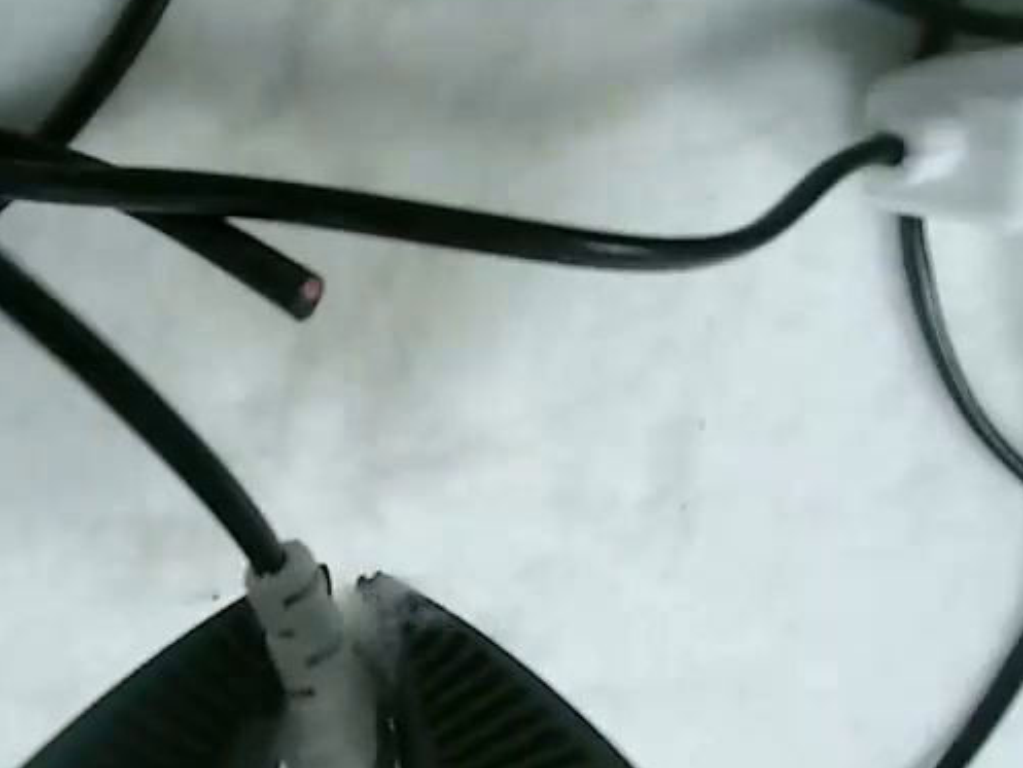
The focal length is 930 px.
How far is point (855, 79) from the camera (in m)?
0.141
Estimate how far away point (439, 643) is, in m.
0.119
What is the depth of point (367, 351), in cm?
14.6
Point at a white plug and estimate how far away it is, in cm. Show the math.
Location: (960, 108)
Opposite edges: (950, 56), (950, 217)
Span in the image = 217 - 56 = 161 px
Actual span ≈ 2.4 cm
Distance from the camera = focal length × actual span / span in the image = 930 × 2.4 / 161 = 13.9 cm
